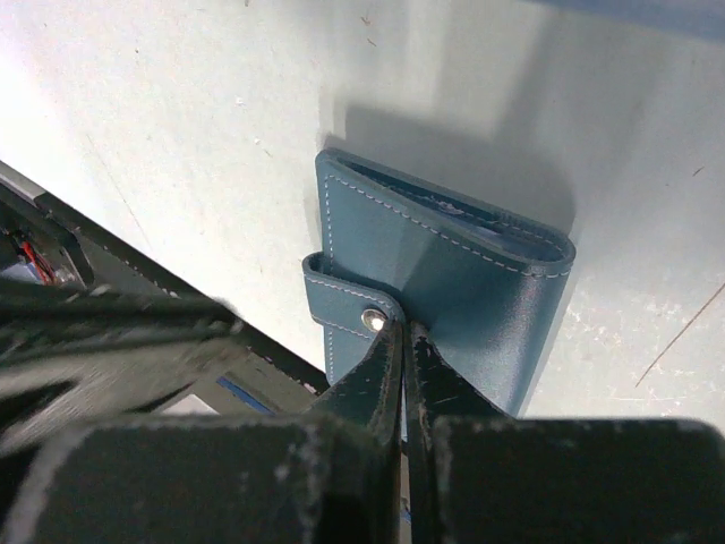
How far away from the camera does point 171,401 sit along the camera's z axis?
122 mm

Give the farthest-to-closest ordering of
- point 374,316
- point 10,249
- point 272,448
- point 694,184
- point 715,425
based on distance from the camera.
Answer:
point 10,249 → point 374,316 → point 715,425 → point 694,184 → point 272,448

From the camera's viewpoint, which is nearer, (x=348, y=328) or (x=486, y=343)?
(x=486, y=343)

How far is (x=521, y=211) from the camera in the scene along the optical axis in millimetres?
116

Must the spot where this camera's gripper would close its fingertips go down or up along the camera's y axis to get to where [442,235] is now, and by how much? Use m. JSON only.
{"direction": "up", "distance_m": 0.027}

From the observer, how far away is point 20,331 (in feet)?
0.309

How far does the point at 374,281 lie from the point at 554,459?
0.116 metres

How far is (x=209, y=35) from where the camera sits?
15.1 cm

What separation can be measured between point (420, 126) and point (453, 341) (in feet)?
0.194

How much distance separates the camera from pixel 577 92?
0.093 m

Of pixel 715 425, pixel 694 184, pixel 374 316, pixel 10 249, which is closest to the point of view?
pixel 694 184

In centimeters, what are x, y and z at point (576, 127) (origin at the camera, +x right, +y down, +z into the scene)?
(4.4, -3.0, 9.7)

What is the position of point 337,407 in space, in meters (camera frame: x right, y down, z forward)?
(-0.004, 0.023, 0.083)

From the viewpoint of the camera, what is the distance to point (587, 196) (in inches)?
4.07

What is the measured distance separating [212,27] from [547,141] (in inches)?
4.18

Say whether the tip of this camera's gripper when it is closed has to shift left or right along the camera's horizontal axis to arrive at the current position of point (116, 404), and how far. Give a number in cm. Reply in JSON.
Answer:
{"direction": "left", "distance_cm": 6.8}

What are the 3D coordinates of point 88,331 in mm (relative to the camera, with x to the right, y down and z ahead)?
(-53, 12, 100)

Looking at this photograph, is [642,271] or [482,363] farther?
[482,363]

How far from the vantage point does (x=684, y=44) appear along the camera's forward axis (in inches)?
3.05

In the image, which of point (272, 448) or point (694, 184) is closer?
point (272, 448)

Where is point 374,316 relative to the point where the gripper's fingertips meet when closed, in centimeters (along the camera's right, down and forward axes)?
(-0.9, -0.4, 0.2)

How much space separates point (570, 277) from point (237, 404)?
265mm

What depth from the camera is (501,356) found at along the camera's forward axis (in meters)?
0.127

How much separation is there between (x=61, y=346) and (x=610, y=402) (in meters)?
0.134

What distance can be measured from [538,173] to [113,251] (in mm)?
286

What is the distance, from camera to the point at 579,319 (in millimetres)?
123

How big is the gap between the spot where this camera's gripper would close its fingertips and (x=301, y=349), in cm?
9.8
